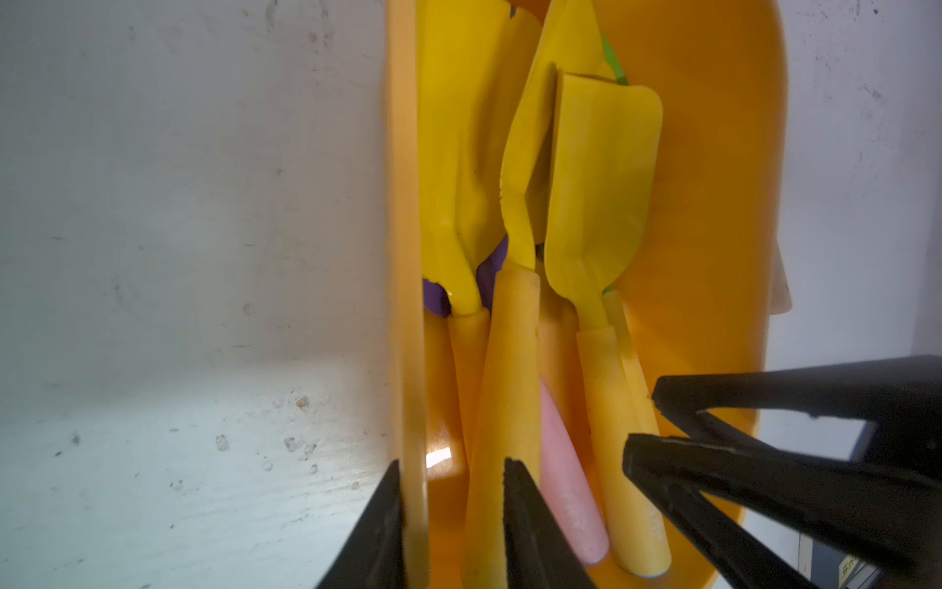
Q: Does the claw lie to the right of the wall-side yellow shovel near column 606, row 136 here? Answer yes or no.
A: No.
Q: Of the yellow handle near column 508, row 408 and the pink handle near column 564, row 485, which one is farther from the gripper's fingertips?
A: The pink handle.
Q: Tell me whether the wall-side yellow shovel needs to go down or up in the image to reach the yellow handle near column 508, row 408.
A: Down.
